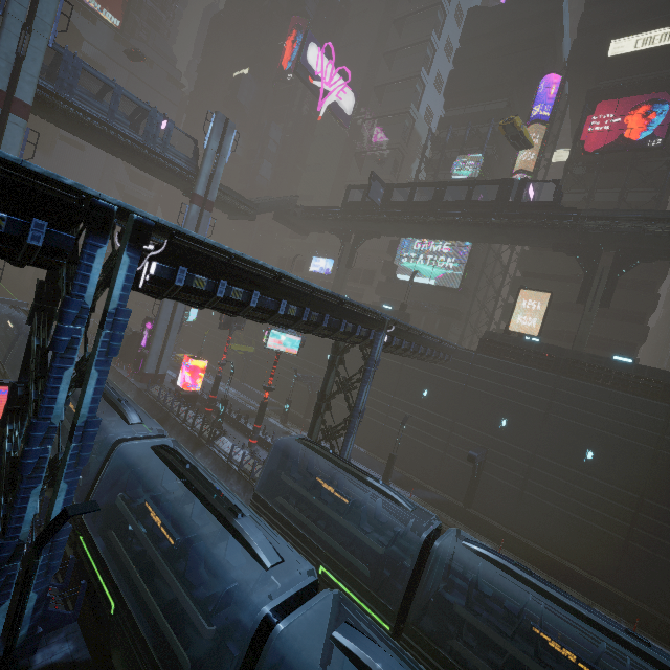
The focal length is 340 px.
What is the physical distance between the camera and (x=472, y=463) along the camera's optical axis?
24688 millimetres

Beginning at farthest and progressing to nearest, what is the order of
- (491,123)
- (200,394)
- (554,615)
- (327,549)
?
(491,123) → (200,394) → (554,615) → (327,549)

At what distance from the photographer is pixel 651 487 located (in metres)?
20.8

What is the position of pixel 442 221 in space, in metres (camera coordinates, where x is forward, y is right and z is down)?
(32.53, 10.42, -11.03)

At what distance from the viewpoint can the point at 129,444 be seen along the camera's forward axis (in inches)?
464

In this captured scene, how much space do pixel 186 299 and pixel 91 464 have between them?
10975mm

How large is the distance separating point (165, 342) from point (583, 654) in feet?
115

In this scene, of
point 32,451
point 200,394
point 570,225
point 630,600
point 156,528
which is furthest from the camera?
point 200,394

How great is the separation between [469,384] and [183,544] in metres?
24.4

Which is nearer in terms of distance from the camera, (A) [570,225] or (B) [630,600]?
(B) [630,600]

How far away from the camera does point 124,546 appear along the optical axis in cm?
1108

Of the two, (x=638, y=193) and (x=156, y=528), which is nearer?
(x=156, y=528)

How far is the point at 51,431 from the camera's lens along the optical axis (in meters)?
8.09

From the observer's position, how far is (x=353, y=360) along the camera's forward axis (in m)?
35.3

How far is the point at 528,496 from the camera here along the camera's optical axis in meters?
24.3

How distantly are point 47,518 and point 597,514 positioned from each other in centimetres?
2884

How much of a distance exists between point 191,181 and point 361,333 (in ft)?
87.5

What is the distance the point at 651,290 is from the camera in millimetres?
31125

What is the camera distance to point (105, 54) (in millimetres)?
75062

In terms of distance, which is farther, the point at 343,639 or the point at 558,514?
the point at 558,514

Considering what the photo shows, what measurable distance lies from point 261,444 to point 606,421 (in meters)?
24.4

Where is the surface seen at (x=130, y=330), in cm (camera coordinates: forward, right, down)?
(3712, -2268, -52)

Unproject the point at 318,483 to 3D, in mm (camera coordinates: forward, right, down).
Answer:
(14227, -689, 6291)
